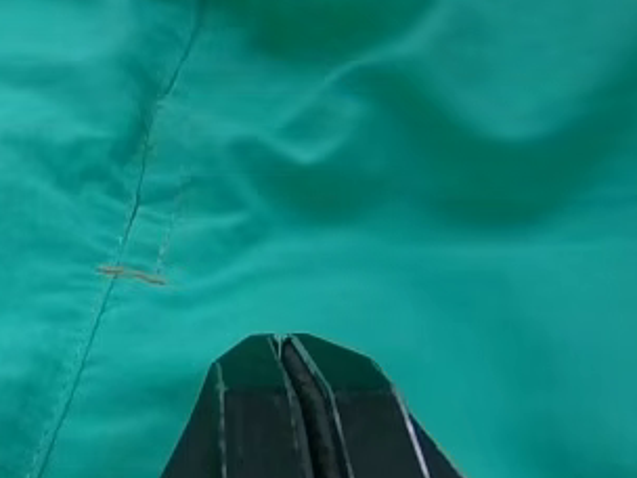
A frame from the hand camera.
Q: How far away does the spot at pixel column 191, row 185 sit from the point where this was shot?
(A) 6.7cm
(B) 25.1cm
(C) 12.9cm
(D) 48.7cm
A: C
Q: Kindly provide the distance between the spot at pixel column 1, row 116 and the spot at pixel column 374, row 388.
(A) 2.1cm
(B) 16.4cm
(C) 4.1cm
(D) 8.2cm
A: D
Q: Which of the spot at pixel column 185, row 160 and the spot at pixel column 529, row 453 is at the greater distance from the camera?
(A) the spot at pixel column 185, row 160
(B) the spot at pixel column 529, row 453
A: A
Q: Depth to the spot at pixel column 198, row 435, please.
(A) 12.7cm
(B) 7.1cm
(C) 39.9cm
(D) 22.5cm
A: B
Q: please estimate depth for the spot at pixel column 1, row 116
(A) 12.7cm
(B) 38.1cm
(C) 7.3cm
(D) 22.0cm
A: A
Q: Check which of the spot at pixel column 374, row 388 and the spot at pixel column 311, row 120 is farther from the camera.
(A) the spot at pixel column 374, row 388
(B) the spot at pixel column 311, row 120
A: B
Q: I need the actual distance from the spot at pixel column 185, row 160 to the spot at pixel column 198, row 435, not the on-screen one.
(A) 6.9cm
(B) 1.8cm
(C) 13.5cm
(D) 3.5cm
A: A
